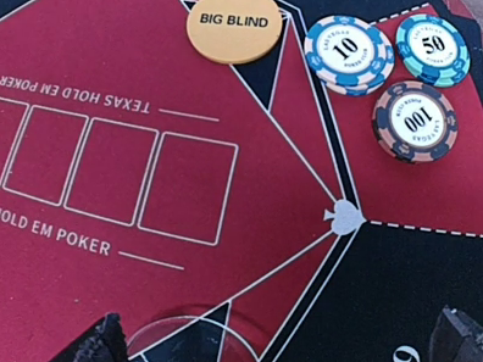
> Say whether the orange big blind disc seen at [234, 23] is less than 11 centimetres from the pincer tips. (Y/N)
N
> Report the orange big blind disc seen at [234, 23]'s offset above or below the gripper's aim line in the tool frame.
up: 5.0 centimetres
